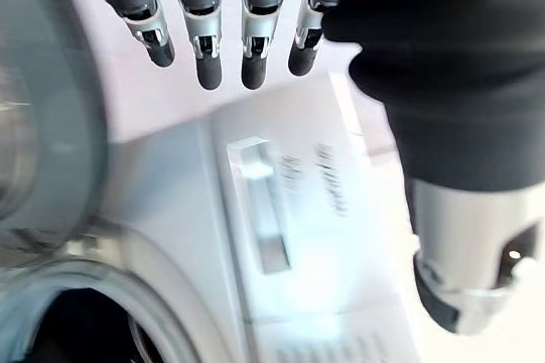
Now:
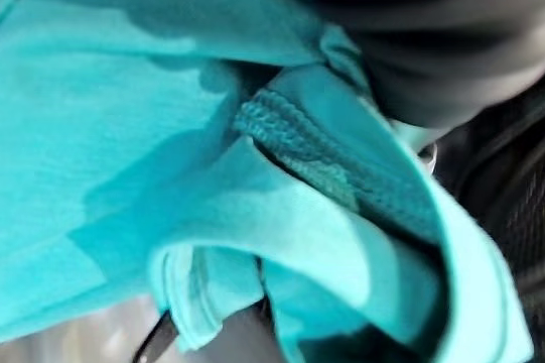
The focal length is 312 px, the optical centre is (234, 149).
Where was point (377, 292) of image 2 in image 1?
out of view
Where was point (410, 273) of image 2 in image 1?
out of view
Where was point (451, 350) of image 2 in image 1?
out of view
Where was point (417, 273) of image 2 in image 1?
out of view
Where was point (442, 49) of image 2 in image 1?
on the gripper
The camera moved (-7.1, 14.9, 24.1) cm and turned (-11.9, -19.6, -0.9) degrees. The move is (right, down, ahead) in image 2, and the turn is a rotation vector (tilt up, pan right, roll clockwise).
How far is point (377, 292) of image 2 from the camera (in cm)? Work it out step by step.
In image 1: out of view, so can't triangulate
Depth ≈ 8.8 cm
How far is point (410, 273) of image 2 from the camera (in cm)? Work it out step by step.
In image 1: out of view, so can't triangulate
Depth ≈ 9.0 cm
